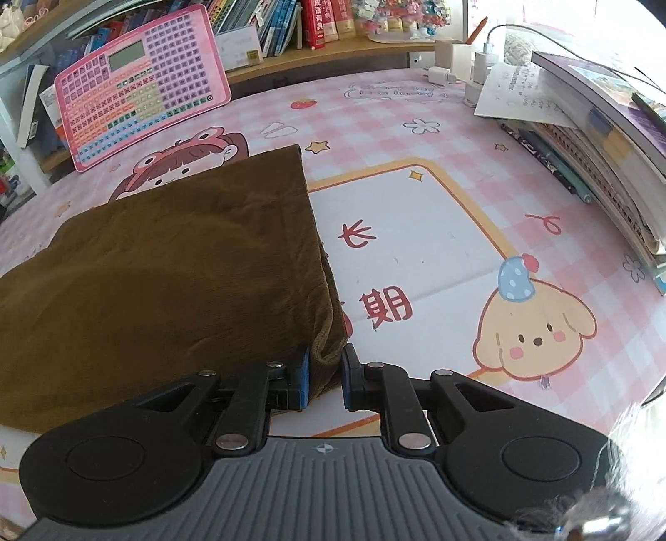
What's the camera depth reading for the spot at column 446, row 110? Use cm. About 33.8 centimetres.
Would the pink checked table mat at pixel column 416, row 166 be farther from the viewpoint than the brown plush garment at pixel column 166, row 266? Yes.
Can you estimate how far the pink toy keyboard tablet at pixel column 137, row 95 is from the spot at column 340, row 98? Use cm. About 33.7 centimetres.
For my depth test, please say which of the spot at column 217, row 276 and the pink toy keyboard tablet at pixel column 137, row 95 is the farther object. The pink toy keyboard tablet at pixel column 137, row 95.
